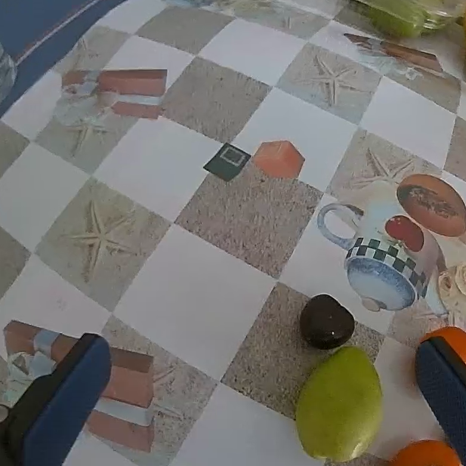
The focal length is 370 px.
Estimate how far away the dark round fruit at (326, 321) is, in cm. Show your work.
Real size ≈ 2.6 cm
Edges: (307, 345), (341, 305)
Size in the image = √((341 - 307)² + (345 - 305)²) = 52 px
Depth = focal length · real size / size in the image = 370 · 2.6 / 52 = 18.5 cm
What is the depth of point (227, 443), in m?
0.159
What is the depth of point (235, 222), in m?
0.211
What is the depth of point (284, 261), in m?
0.203
